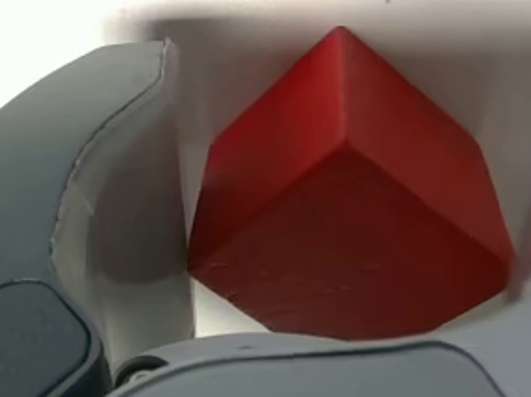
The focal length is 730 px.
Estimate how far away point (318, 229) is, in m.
0.116
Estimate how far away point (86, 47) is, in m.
0.154
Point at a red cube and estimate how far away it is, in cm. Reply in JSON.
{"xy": [351, 199], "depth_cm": 11.2}
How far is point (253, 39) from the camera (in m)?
0.146
